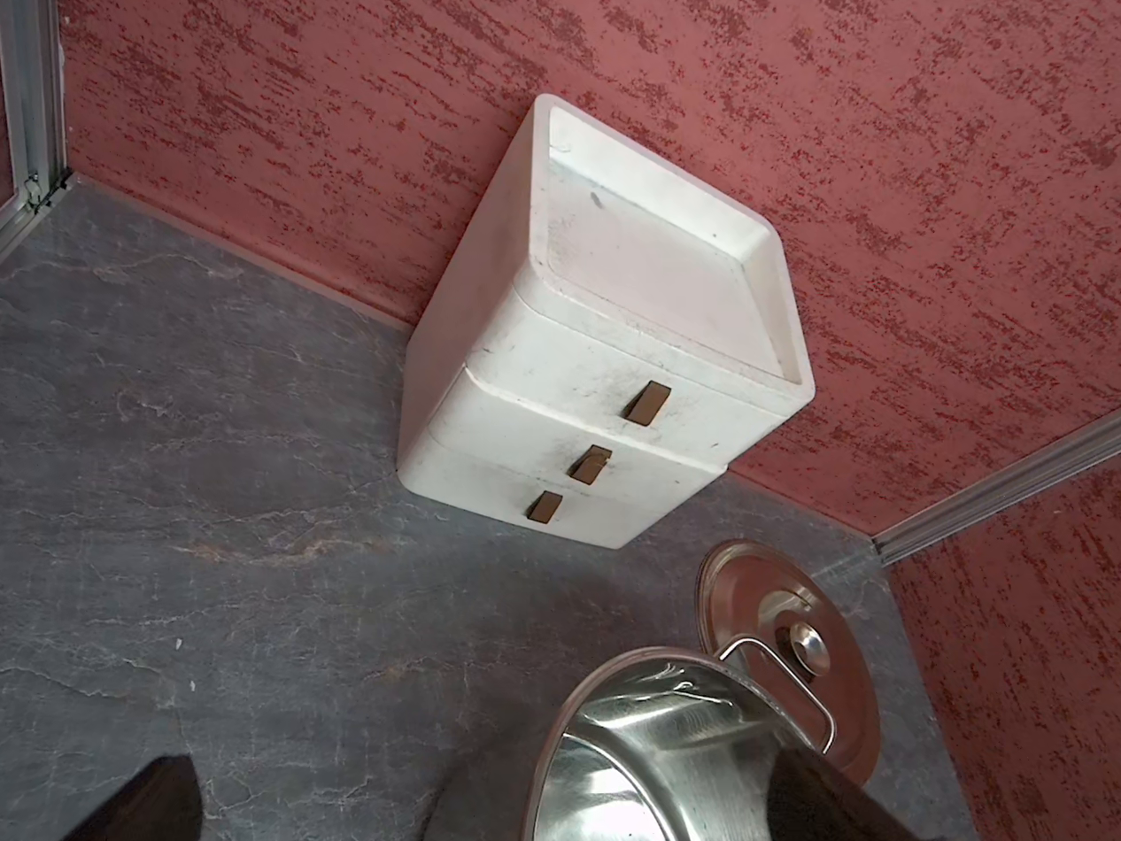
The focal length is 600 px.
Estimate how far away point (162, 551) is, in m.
0.434
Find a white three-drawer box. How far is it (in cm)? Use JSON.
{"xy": [606, 348], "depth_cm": 42.5}
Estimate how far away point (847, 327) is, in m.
0.661
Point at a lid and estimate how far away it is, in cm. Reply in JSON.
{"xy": [765, 610], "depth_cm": 69.1}
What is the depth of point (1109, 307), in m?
0.617
